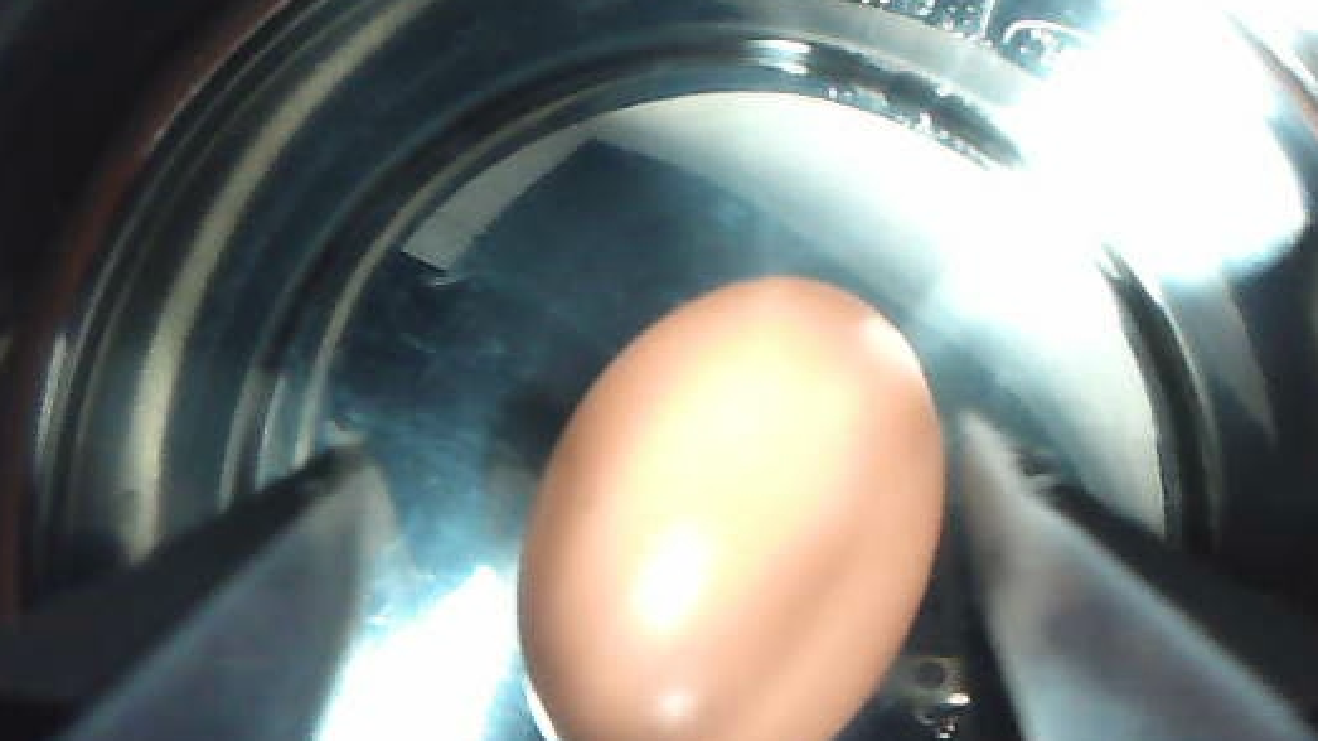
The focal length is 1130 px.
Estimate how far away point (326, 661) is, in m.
0.117
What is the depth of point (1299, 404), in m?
0.136
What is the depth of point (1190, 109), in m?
0.139
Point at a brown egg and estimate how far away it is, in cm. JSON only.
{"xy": [737, 528], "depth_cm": 11.0}
